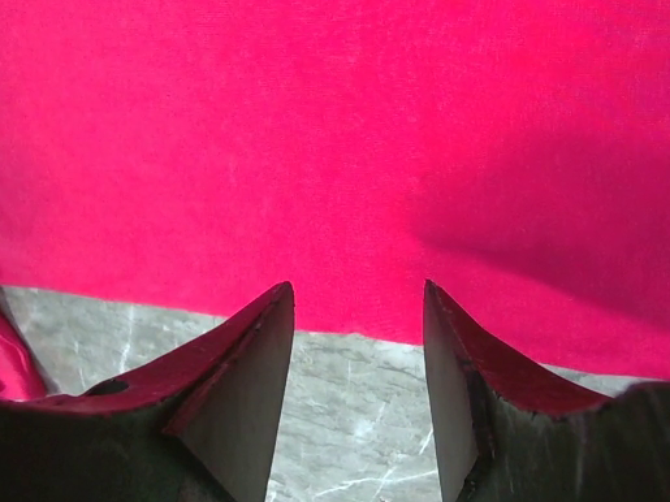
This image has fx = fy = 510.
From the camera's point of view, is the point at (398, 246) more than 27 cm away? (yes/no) no
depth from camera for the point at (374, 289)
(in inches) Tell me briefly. The camera sees the point at (374, 289) at a depth of 7.5 in.
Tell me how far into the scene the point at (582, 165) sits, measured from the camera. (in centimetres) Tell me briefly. From the lens, the point at (582, 165) is about 13.3 cm away.
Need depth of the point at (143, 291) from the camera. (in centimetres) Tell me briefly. The point at (143, 291) has a depth from the camera of 26.0 cm.
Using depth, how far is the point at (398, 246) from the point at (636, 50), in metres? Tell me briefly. The Euclidean distance from the point at (398, 246) to the point at (636, 50) measures 0.091 m.
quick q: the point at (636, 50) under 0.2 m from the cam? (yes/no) yes
